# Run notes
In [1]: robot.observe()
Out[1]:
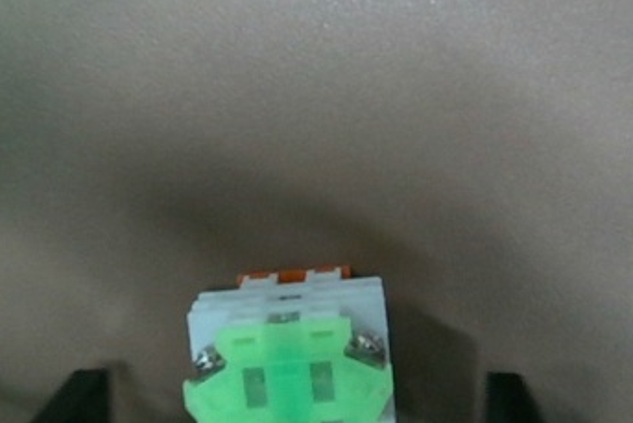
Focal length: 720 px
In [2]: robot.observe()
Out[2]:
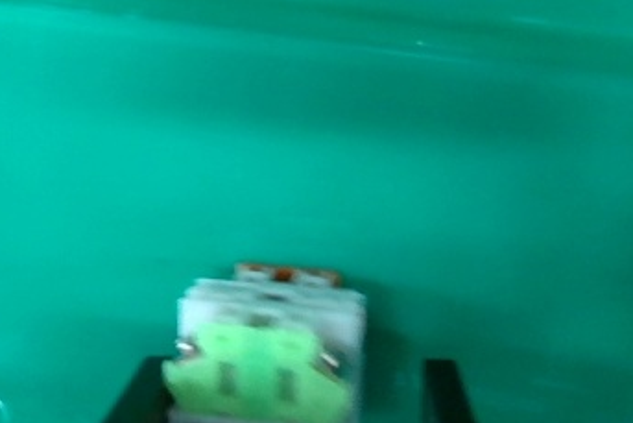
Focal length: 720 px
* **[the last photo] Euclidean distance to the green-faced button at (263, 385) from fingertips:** 1.1 in
